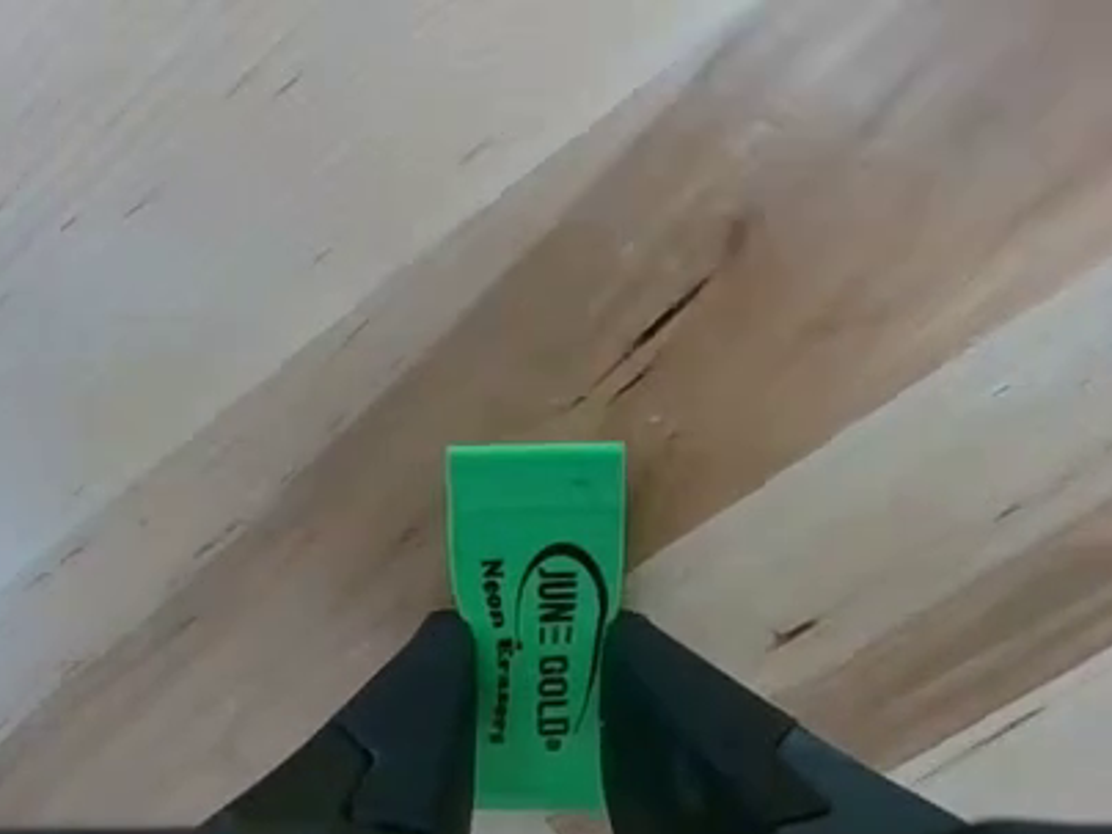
Find the true width of the green eraser. Measure in cm. Digits only. Answer: 1.6
Looking at this photo, what's the depth of the green eraser? Measure in cm. Digits only. Answer: 9.7
